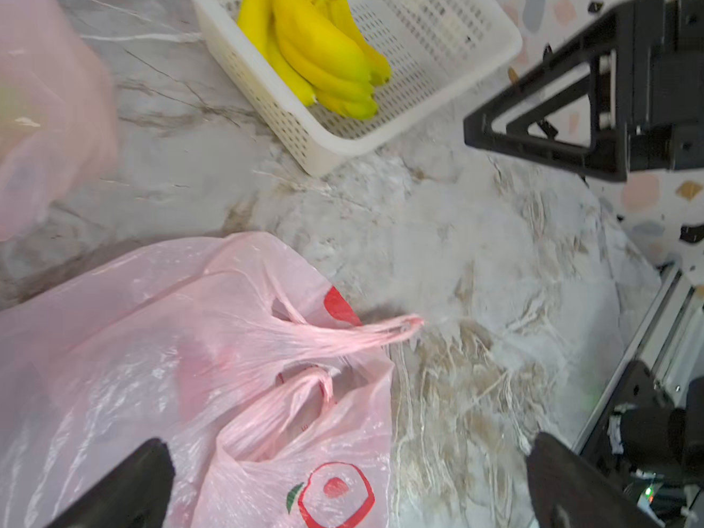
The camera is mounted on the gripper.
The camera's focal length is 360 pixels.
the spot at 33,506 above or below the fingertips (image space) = Below.
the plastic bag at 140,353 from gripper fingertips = 0.235 m.
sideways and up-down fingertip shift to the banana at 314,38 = 0.033 m left / 0.102 m up.
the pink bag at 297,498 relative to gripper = 0.039 m left / 0.187 m down / 0.098 m forward.
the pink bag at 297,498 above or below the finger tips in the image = Below.
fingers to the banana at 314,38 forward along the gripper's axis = 0.322 m.
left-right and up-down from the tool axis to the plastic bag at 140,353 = 0.156 m left / 0.098 m down.
